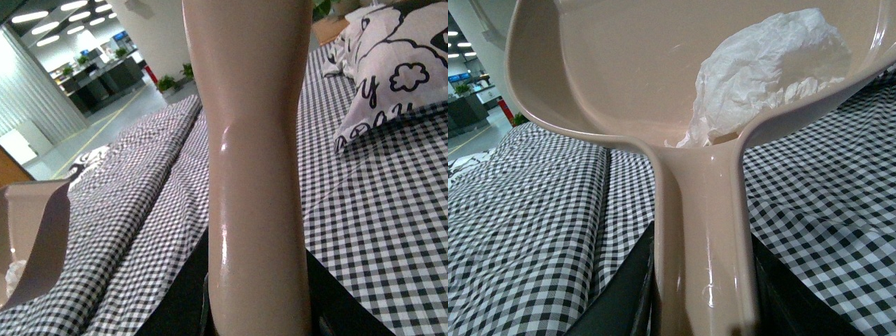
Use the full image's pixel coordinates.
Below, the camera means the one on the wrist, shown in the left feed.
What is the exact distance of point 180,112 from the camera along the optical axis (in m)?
1.525

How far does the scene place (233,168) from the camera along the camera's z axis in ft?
0.245

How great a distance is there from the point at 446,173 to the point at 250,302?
0.622 meters

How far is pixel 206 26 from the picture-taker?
3.48 inches

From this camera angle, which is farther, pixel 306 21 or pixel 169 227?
pixel 169 227

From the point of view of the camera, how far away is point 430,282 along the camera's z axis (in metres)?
0.435

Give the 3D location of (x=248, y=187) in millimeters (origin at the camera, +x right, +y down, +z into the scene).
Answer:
(5, 4, 72)

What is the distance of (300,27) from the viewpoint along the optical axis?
0.281ft

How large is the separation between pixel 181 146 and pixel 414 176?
898 millimetres

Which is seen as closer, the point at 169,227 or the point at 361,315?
the point at 361,315

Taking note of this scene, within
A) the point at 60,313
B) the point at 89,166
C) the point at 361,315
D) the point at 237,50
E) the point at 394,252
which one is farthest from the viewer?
the point at 89,166

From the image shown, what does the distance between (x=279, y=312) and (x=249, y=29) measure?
0.070 metres

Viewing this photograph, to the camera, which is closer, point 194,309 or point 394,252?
point 194,309

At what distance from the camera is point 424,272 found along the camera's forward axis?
447mm

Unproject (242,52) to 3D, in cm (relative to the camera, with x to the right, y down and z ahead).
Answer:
(0.5, -3.1, 8.3)

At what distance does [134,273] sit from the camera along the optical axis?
30.70 inches

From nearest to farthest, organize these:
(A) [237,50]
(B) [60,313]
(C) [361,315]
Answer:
1. (C) [361,315]
2. (A) [237,50]
3. (B) [60,313]

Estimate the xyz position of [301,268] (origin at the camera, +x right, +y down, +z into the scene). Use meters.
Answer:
(0.017, 0.022, 0.069)

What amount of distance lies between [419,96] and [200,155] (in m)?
0.711

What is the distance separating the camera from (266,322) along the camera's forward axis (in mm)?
64

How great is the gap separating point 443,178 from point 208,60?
60.4 centimetres

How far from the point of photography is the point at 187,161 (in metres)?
1.160

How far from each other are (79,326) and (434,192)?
0.753m
